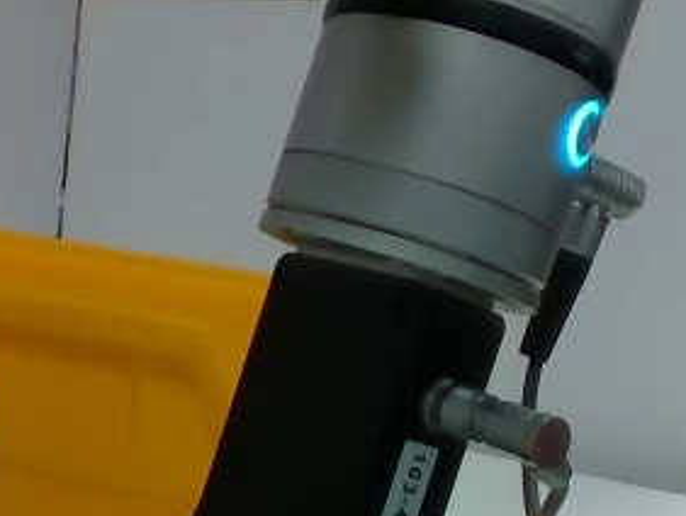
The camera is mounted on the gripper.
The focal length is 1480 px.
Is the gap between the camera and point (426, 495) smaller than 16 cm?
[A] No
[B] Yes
A

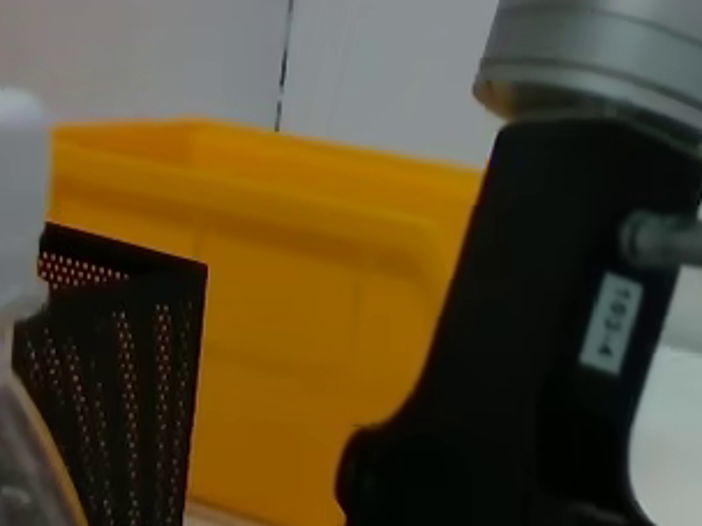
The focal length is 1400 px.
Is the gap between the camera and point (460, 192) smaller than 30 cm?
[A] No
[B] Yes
A

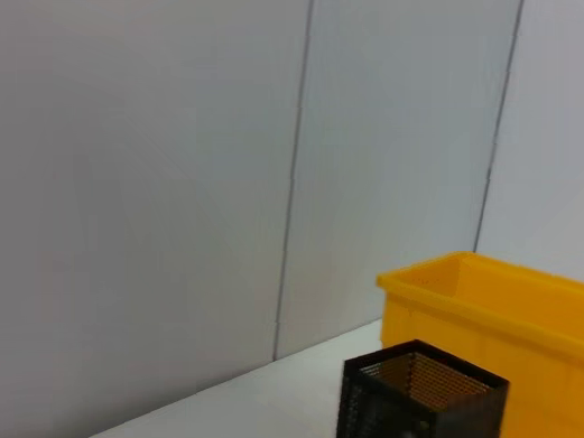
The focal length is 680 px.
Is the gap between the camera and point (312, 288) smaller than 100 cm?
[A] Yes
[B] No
A

